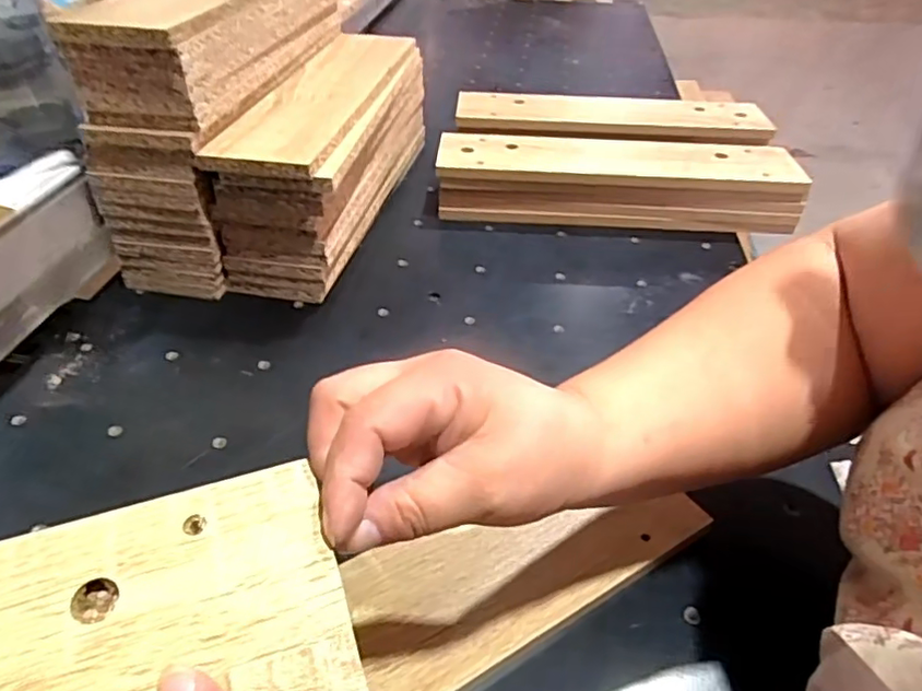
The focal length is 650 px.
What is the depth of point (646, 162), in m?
0.689
